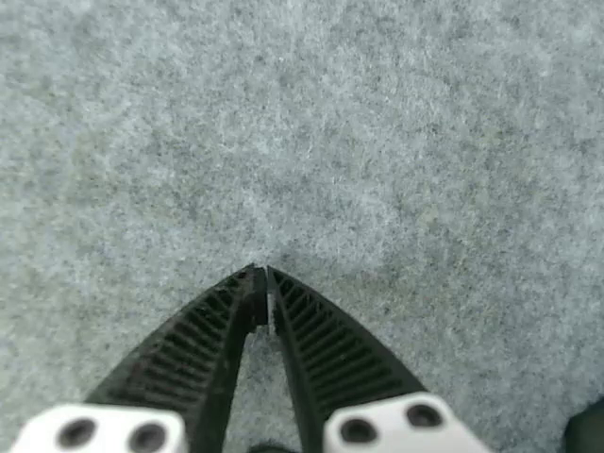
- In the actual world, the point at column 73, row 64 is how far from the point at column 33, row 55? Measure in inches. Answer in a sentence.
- Measured point to point, the point at column 73, row 64 and the point at column 33, row 55 are 0.5 inches apart.
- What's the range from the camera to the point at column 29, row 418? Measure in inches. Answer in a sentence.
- The point at column 29, row 418 sits 4.9 inches from the camera.
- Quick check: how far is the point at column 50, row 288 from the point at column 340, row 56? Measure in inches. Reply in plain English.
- Straight-line distance, the point at column 50, row 288 to the point at column 340, row 56: 4.5 inches.
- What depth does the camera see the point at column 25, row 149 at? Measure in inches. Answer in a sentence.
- Measured from the camera, the point at column 25, row 149 is 5.0 inches away.
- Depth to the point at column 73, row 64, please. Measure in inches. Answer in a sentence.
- The camera's distance to the point at column 73, row 64 comes out to 5.1 inches.
